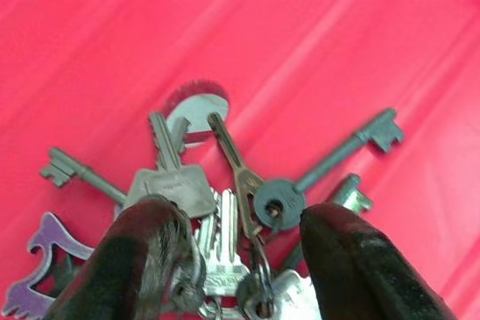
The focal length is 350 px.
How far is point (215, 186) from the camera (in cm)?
13.5
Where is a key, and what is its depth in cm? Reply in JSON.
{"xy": [280, 196], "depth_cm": 12.3}
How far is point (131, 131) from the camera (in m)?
0.143
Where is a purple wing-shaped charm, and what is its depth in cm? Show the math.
Pixel: (29, 304)
Endpoints: (5, 315), (68, 232)
Size in pixels = sqrt((68 - 5)^2 + (315 - 232)^2) = 104 px
True size ≈ 3.5 cm
Distance from the camera = focal length * true size / size in pixels = 350 * 3.5 / 104 = 11.8 cm
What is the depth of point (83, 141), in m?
0.144
